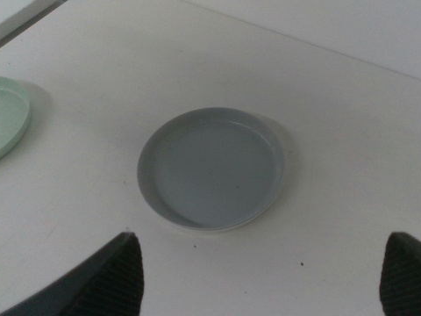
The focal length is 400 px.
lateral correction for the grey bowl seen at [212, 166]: left
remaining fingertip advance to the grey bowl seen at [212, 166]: 0.375 m
